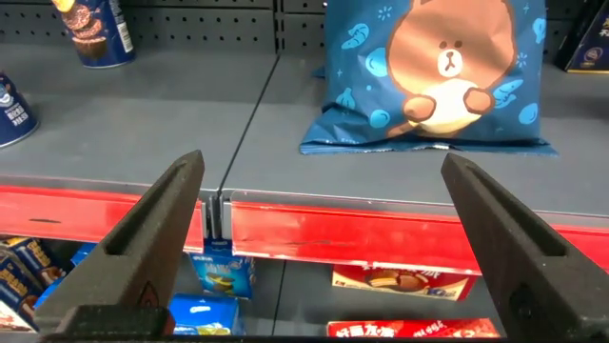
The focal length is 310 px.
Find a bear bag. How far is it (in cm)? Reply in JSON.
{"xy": [438, 77], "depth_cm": 22.7}
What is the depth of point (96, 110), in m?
0.318
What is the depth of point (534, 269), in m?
0.073
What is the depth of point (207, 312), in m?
0.443
